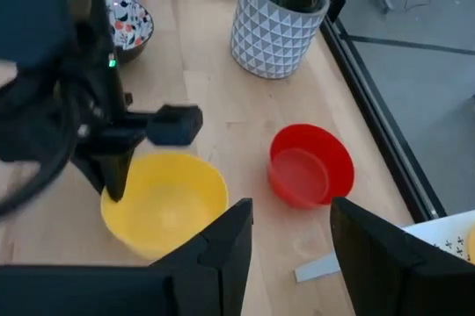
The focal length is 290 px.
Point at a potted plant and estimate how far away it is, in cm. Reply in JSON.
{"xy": [276, 25], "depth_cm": 39.2}
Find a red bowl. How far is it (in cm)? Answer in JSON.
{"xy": [310, 165], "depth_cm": 41.5}
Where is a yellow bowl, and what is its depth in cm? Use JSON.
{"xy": [173, 202], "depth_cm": 32.0}
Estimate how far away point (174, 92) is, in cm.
40.8
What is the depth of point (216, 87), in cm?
43.7
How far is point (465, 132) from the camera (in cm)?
206.1
